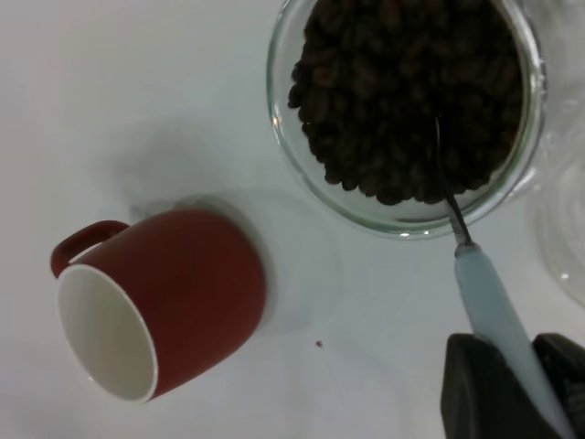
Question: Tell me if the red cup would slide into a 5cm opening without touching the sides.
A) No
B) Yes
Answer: A)

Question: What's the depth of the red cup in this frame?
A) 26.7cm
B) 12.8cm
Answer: A)

